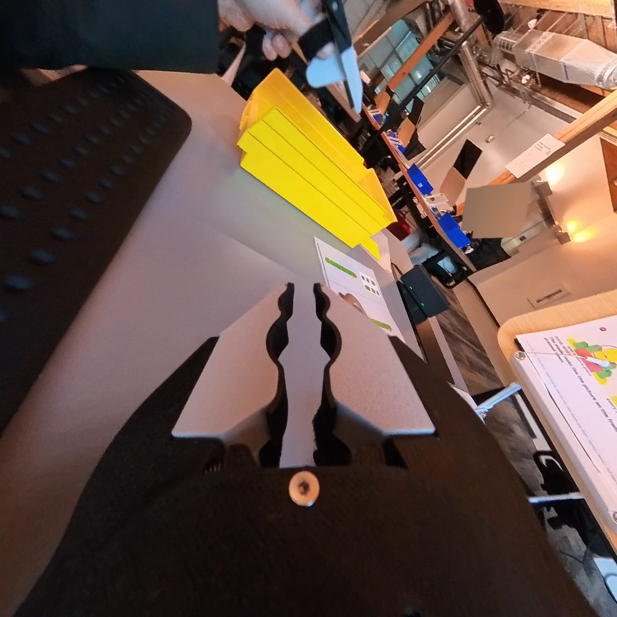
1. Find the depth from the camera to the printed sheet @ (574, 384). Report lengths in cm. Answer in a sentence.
The printed sheet @ (574, 384) is at a depth of 35.0 centimeters.
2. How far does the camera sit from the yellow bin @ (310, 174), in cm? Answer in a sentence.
Looking through the camera, the yellow bin @ (310, 174) is about 40.9 centimeters away.
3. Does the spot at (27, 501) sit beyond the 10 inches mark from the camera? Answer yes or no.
no
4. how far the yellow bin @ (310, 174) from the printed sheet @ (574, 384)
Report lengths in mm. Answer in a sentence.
The direct distance between the yellow bin @ (310, 174) and the printed sheet @ (574, 384) works out to 479 millimeters.
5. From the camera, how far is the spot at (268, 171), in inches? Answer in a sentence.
The spot at (268, 171) appears at a camera distance of 16.0 inches.
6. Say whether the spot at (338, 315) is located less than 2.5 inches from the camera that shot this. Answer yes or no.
no
